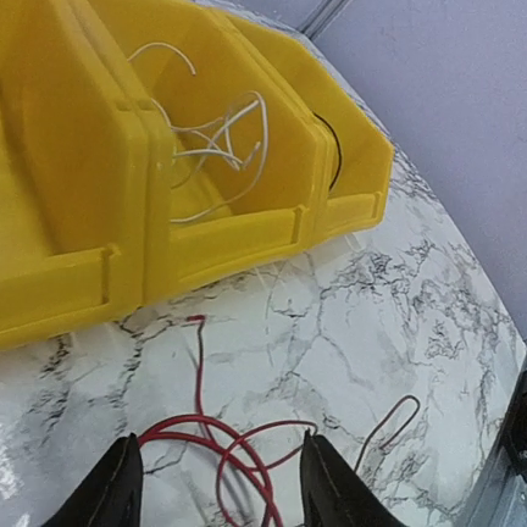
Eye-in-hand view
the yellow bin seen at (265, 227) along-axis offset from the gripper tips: 128 millimeters
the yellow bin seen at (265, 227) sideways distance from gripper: 23 millimeters right
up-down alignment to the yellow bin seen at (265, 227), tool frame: 8 millimeters up
